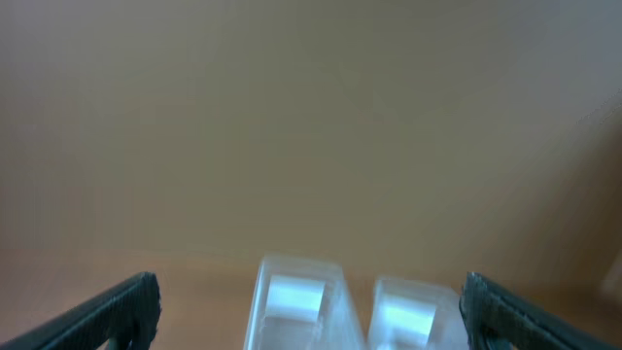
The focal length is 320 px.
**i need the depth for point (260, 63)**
I'd say 56.3 centimetres.

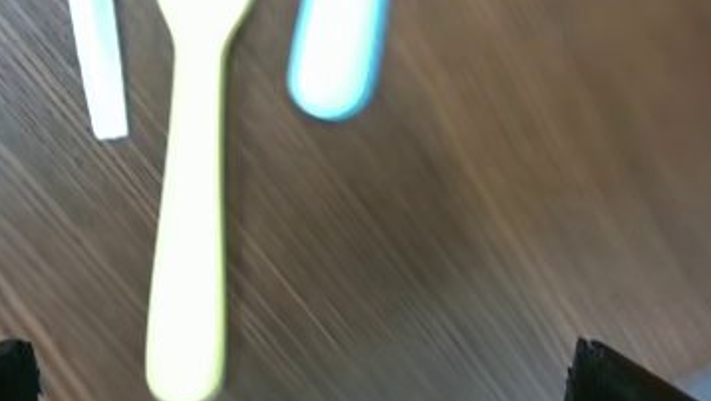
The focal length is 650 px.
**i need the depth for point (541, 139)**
I'd say 19.4 centimetres.

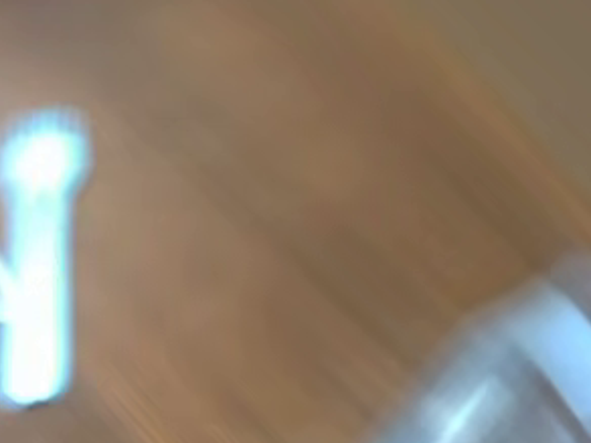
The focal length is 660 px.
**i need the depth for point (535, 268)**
I'd say 49.6 centimetres.

